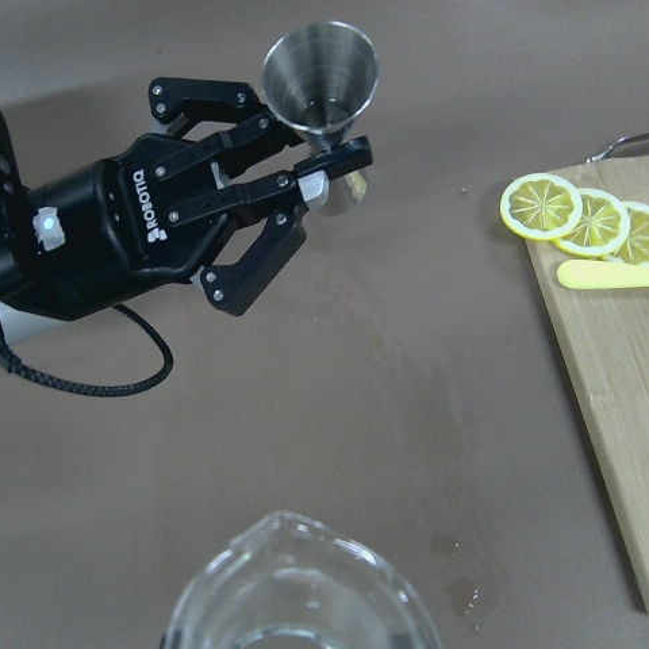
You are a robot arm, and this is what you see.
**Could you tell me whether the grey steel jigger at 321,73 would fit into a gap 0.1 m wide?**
Yes.

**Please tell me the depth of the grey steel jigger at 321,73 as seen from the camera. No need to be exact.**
29 cm.

